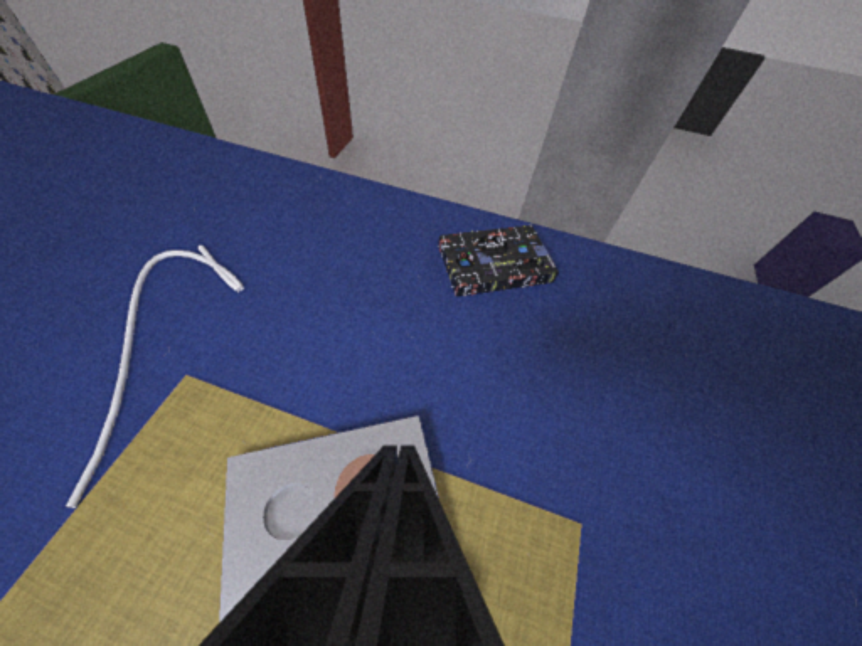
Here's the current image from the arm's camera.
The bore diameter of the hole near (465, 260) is 2.0 centimeters.
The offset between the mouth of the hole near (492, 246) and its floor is 0.7 centimeters.
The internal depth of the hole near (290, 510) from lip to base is 0.7 centimeters.
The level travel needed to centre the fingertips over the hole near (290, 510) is 6.8 centimeters.
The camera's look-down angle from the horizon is 55 degrees.
